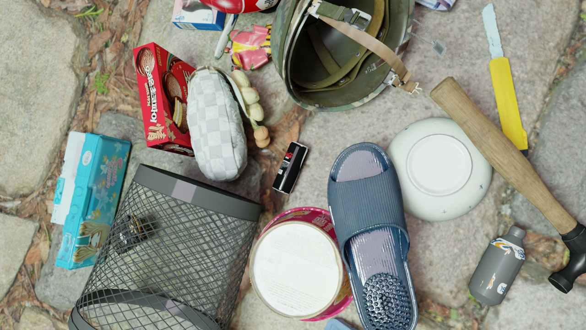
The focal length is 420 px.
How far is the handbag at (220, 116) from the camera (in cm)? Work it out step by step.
Edge pixels: (209, 65), (231, 181)
Actual size ≈ 18.4 cm
Size in the image = √((231 − 209)² + (181 − 65)²) = 118 px
Distance = focal length × actual size ÷ size in the image = 420 × 18.4 ÷ 118 = 65.5 cm
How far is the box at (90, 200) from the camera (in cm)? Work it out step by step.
Edge pixels: (101, 135), (69, 269)
Actual size ≈ 24.2 cm
Size in the image = √((101 − 69)² + (269 − 135)²) = 138 px
Distance = focal length × actual size ÷ size in the image = 420 × 24.2 ÷ 138 = 73.7 cm
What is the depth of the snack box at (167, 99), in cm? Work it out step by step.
Edge pixels: (156, 43), (172, 152)
Actual size ≈ 17.7 cm
Size in the image = √((172 − 156)² + (152 − 43)²) = 110 px
Distance = focal length × actual size ÷ size in the image = 420 × 17.7 ÷ 110 = 67.6 cm
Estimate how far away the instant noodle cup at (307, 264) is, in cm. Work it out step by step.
Edge pixels: (302, 206), (302, 320)
Actual size ≈ 16.9 cm
Size in the image = 320 − 206 = 114 px
Distance = focal length × actual size ÷ size in the image = 420 × 16.9 ÷ 114 = 62.3 cm
